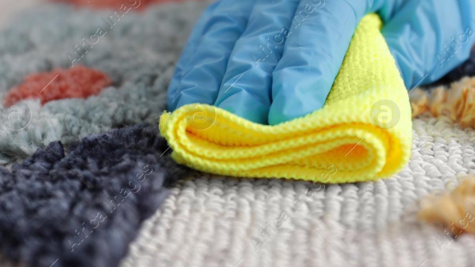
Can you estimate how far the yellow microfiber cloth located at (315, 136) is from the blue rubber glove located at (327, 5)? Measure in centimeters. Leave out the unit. 7.1
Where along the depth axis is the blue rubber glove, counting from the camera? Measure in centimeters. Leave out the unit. 39.7
